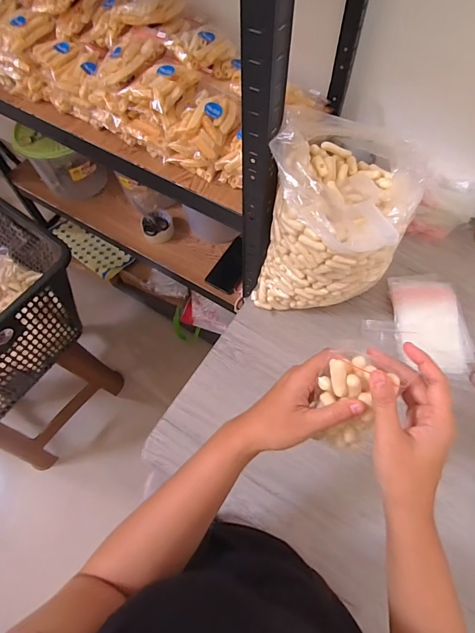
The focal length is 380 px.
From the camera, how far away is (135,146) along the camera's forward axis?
70.4 cm

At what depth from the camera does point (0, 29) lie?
0.689m

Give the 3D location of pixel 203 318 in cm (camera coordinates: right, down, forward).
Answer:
(-12.3, 0.0, 136.6)

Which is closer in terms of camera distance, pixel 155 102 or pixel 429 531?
pixel 429 531

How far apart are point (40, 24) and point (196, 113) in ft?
1.363

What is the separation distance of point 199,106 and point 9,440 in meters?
1.092

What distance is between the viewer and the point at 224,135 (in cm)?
60.8

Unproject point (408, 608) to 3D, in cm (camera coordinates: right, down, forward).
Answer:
(13.1, 22.0, 31.5)

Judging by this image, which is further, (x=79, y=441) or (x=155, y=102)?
(x=79, y=441)

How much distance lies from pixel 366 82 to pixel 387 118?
0.268 ft

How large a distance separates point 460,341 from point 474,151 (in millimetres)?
351

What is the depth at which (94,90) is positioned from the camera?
65.6 centimetres

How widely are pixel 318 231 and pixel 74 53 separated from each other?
2.077 feet

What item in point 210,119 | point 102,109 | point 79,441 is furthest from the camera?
point 79,441

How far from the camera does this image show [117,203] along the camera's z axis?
119.8 centimetres

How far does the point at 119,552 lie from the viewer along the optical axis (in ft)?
1.169

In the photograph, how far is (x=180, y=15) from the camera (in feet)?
2.260

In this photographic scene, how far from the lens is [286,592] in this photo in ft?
1.116

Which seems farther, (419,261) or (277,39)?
(419,261)

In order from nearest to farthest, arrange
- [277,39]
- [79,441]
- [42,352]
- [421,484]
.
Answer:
[421,484]
[277,39]
[42,352]
[79,441]

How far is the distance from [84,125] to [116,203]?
461mm

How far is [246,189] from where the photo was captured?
22.15 inches

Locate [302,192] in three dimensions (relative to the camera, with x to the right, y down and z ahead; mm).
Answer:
(75, -146, 431)
